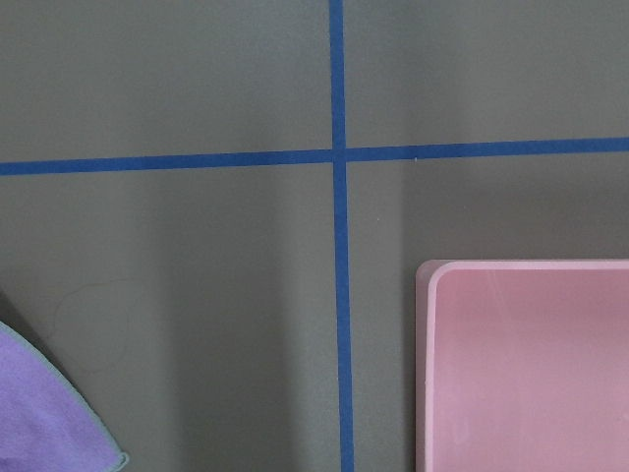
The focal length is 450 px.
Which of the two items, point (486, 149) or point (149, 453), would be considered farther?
point (149, 453)

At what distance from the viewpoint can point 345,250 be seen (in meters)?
0.34

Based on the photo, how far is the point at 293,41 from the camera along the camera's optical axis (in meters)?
0.34

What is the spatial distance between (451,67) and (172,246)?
9.81 inches

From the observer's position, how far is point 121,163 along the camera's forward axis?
35.2 centimetres

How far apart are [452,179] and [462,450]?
204mm

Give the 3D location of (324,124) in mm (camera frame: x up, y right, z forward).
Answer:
(83, 7, 341)

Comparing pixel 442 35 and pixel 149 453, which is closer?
pixel 442 35

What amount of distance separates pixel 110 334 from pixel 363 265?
0.677 ft

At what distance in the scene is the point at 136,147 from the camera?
35.1cm

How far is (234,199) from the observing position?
348mm

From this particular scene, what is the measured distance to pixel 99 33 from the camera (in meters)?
0.35

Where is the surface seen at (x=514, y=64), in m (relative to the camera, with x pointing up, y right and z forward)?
(0.124, 0.144, 0.330)

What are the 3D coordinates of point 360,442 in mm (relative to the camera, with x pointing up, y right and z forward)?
(-160, 34, 350)

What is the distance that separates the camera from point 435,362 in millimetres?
341

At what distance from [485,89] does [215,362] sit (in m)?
0.29

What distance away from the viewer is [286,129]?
1.125ft

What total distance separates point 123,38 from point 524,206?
1.075ft

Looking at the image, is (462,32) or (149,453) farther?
(149,453)

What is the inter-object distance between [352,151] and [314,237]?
7.0 centimetres

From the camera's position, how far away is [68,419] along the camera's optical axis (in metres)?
0.35
